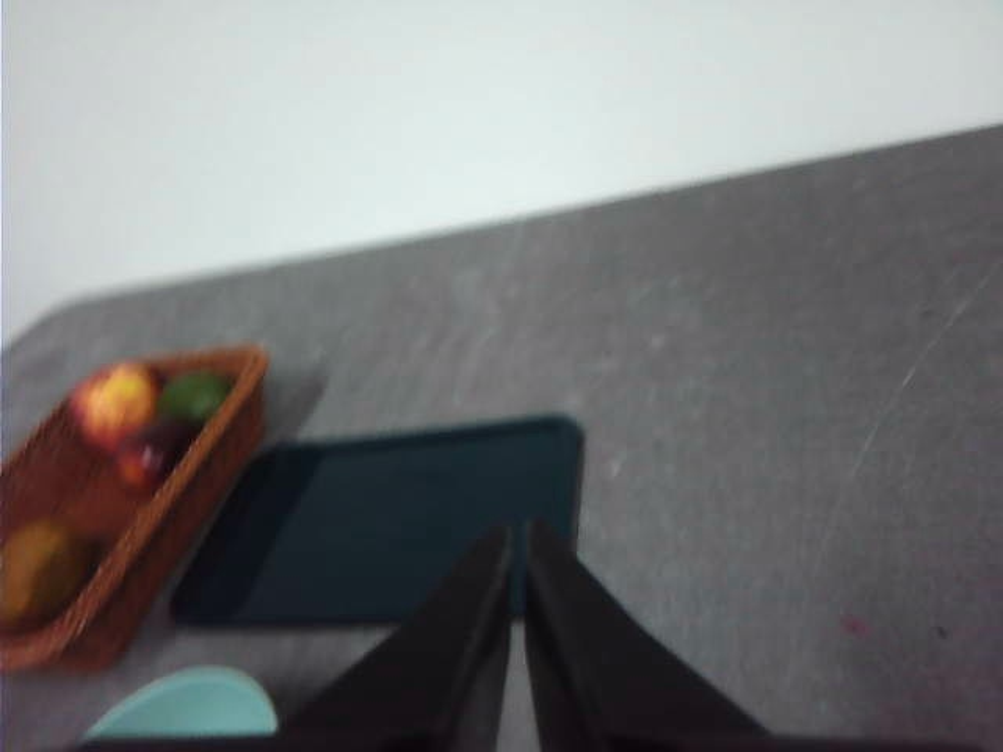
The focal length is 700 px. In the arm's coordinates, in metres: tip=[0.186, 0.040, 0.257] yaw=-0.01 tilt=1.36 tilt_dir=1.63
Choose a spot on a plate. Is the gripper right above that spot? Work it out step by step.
Plate: pixel (196, 708)
Spot straight below the gripper: below the image
Gap right in the image ~ -0.229 m
Gap up in the image ~ 0.119 m
Image right, in the arm's axes = (cos(yaw), sin(yaw)) = (cos(-0.01), sin(-0.01)) = (1.000, -0.010)
Image up, in the arm's axes = (-sin(yaw), cos(yaw)) = (0.010, 1.000)
Move = gap right * image right + gap up * image up = -0.229 * (1.000, -0.010) + 0.119 * (0.010, 1.000) = (-0.228, 0.121) m
Target = tip + move = (0.186, 0.040) + (-0.228, 0.121) = (-0.042, 0.161) m
Distance to move = sqrt((-0.228)**2 + 0.121**2) = 0.258 m
Lined up (within 0.02 m)? 0.258 >= 0.02, so no
